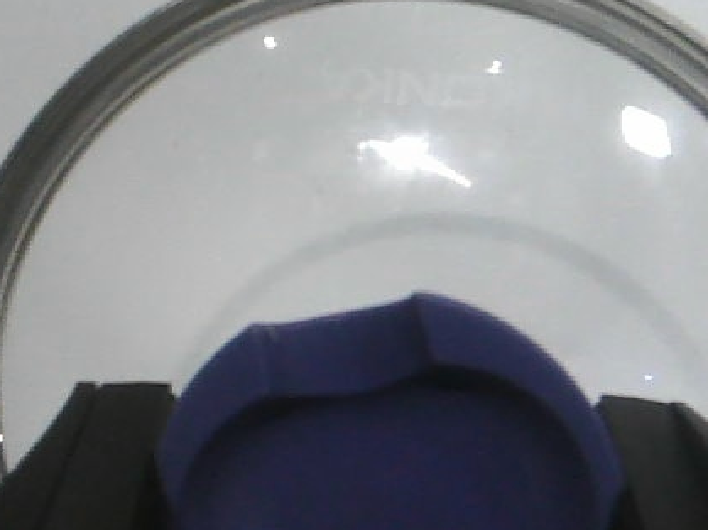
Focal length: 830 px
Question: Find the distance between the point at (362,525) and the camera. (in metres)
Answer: Somewhere near 0.086 metres.

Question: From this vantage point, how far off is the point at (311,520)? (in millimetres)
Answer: About 86 millimetres from the camera.

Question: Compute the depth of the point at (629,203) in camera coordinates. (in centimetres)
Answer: It's roughly 22.2 centimetres from the lens.

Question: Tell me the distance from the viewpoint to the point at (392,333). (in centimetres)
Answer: Looks like 9.1 centimetres.

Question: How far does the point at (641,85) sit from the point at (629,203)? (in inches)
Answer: Roughly 1.2 inches.

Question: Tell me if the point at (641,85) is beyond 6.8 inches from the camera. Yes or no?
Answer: yes

